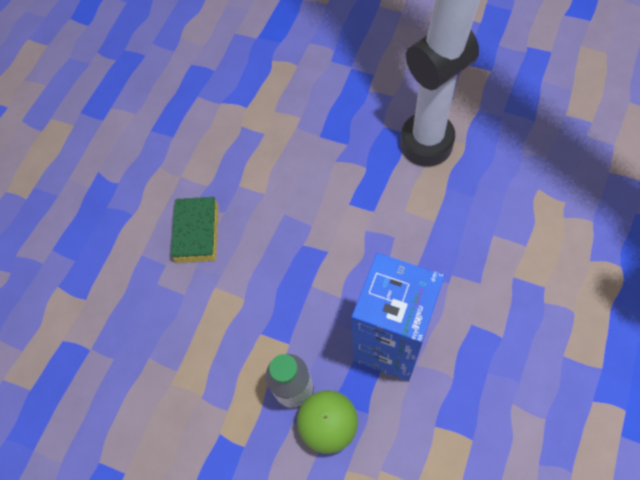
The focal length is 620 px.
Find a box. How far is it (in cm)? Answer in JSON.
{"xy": [394, 315], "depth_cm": 62.3}
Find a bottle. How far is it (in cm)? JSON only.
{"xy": [289, 380], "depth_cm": 67.4}
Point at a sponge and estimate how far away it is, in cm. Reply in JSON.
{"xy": [195, 230], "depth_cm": 86.3}
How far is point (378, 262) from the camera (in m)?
0.648
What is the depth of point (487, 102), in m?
0.953
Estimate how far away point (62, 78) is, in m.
1.024
